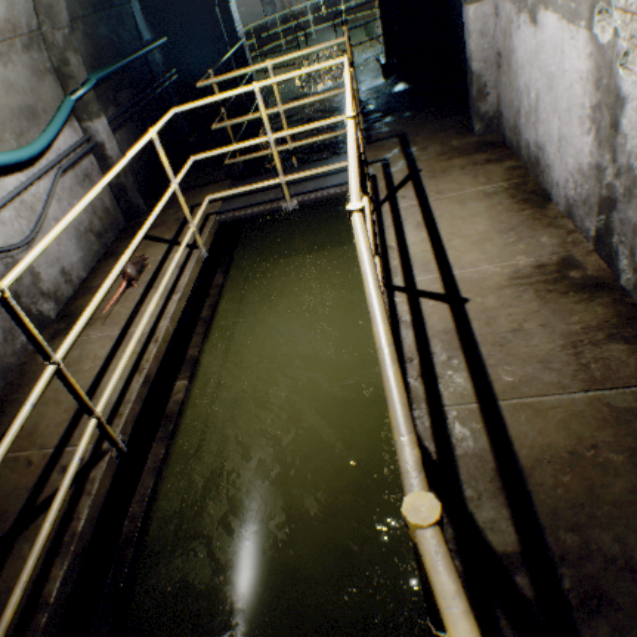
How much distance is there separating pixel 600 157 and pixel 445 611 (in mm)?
3078

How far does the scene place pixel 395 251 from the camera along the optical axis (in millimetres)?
3955

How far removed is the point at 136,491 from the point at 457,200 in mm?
3646

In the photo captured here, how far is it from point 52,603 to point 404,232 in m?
3.54

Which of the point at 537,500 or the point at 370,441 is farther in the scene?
the point at 370,441

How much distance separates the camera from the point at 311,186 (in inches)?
217

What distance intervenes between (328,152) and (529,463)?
7.98 metres

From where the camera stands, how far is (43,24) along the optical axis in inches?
186

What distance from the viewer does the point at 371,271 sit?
1.53m

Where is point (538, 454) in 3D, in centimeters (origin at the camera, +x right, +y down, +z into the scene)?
(100, 63, 229)

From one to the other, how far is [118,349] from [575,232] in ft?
11.8

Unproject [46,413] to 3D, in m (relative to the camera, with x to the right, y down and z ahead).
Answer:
(-2.03, 0.71, 3.32)

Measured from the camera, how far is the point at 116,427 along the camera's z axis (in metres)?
3.04

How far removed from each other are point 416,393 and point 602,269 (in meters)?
1.53

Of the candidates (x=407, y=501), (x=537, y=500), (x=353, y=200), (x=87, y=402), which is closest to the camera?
(x=407, y=501)

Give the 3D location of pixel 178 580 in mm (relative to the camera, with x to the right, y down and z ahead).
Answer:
(-982, 1811, 3161)

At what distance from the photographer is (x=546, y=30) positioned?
11.5 feet

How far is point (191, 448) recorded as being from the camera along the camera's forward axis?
391 centimetres

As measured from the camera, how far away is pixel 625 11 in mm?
2478

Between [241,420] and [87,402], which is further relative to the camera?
[241,420]

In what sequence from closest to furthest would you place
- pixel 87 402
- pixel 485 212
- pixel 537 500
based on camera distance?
pixel 537 500
pixel 87 402
pixel 485 212

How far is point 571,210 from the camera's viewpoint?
12.0 feet

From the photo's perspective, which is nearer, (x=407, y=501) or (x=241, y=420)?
(x=407, y=501)
